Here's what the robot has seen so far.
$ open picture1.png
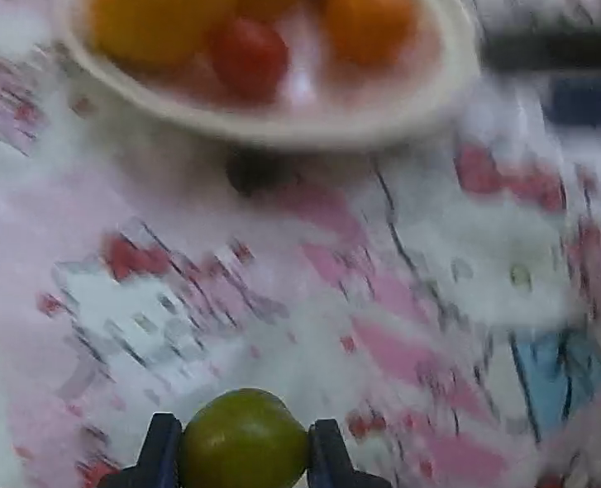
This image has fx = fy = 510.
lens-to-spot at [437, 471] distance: 15.0 cm
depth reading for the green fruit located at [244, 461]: 10.5 cm
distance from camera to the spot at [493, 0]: 29.2 cm
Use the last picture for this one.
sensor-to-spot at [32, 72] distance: 18.9 cm
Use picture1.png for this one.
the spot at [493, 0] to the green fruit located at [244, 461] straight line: 31.5 cm
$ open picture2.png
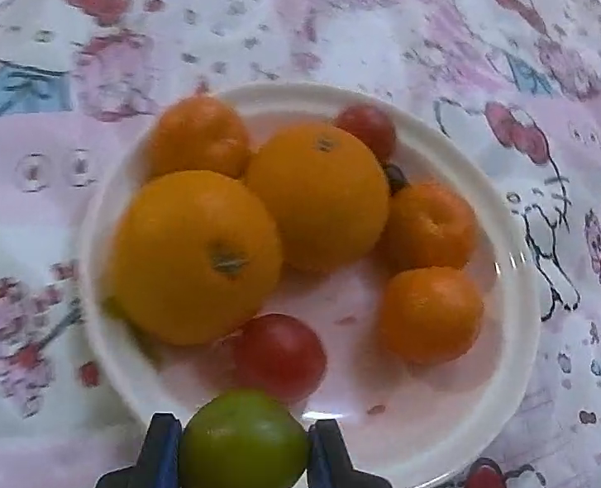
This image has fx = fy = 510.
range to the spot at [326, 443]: 10.4 cm
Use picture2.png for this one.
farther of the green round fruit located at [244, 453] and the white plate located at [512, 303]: the white plate
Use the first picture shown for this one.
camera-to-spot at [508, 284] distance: 19.2 cm
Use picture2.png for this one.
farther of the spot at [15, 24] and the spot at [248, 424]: the spot at [15, 24]
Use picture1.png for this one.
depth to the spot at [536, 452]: 15.6 cm
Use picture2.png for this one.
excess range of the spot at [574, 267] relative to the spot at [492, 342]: 5.3 cm
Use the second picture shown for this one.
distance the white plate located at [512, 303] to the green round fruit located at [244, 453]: 16.0 cm
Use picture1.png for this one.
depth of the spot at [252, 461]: 10.5 cm
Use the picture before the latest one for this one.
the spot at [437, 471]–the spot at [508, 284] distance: 8.1 cm
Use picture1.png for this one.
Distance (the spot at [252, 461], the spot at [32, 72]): 18.2 cm
